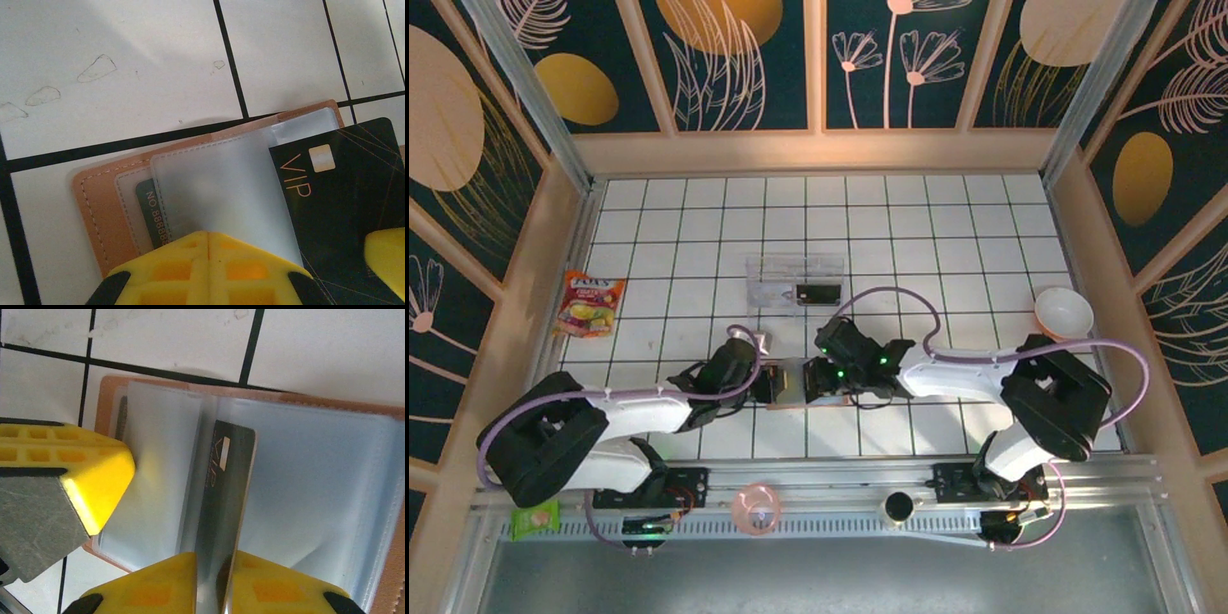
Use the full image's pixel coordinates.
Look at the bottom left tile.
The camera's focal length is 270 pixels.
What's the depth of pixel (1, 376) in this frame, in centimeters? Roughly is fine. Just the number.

21

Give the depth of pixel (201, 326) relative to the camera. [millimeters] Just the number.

124

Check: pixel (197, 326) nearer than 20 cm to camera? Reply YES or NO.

YES

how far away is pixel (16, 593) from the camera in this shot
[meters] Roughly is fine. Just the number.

0.22

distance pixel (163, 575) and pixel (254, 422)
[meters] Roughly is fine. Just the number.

0.07

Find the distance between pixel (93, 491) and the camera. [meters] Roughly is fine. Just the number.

0.11

